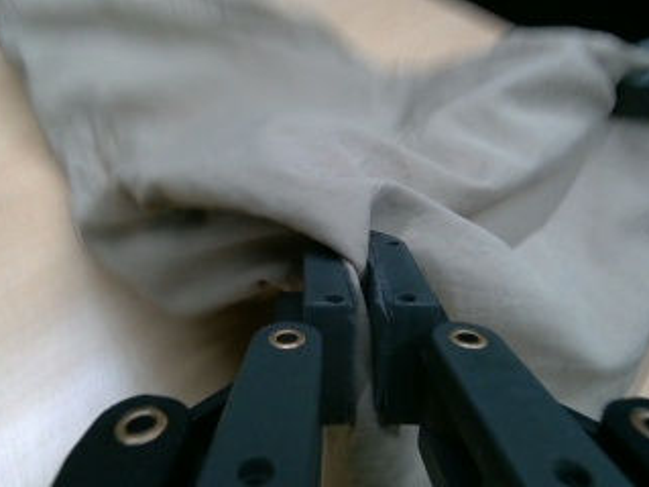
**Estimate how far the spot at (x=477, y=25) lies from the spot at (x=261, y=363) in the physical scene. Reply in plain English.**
The distance separating the spot at (x=261, y=363) and the spot at (x=477, y=25) is roughly 0.550 metres.

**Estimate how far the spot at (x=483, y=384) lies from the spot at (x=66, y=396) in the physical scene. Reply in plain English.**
The distance separating the spot at (x=66, y=396) and the spot at (x=483, y=384) is roughly 0.178 metres.

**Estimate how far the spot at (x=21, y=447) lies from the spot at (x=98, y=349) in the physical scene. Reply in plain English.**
The distance separating the spot at (x=98, y=349) and the spot at (x=21, y=447) is roughly 0.045 metres.

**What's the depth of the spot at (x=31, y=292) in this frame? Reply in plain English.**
The depth of the spot at (x=31, y=292) is 0.201 metres.

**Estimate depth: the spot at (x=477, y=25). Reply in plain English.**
The camera sees the spot at (x=477, y=25) at a depth of 0.511 metres.

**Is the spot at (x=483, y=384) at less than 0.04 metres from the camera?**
Nope

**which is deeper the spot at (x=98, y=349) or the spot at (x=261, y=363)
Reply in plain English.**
Between the spot at (x=98, y=349) and the spot at (x=261, y=363), the one lying at greater depth is the spot at (x=98, y=349).

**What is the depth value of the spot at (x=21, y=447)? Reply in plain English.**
Measured from the camera, the spot at (x=21, y=447) is 0.163 metres away.

